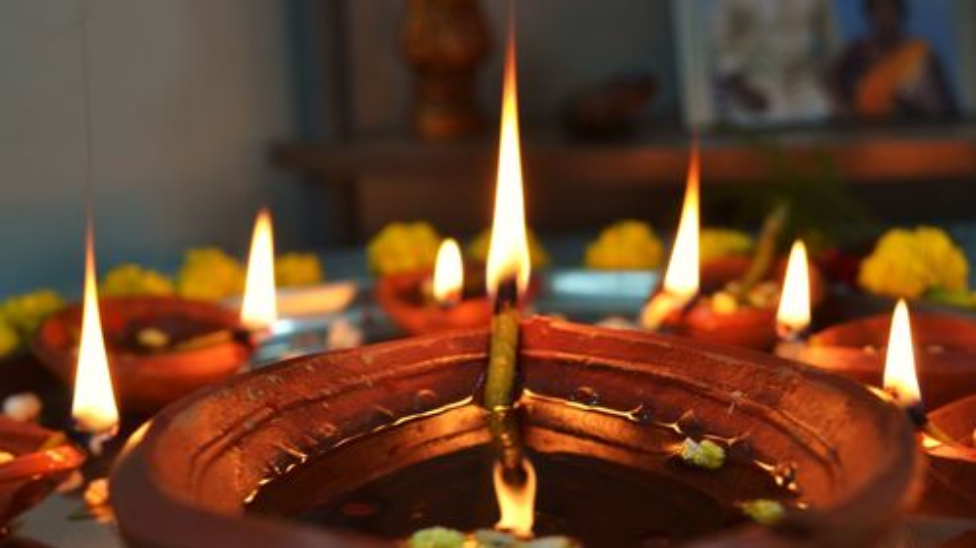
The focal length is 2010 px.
<question>What's the spatial distance between the marigold flower at 135,281 and the yellow marigold flower at 914,264, in centimeters? Write numbers in words.</question>
<answer>twenty-eight centimetres</answer>
<question>What is the real-world size of the yellow marigold flower at 914,264 at its longest, in centimeters? Write numbers in words.</question>
<answer>four centimetres</answer>
<question>Give the true size of the terracotta diya at 151,348 along its longest axis. In centimeters, please. Write numbers in words.</question>
<answer>seven centimetres</answer>
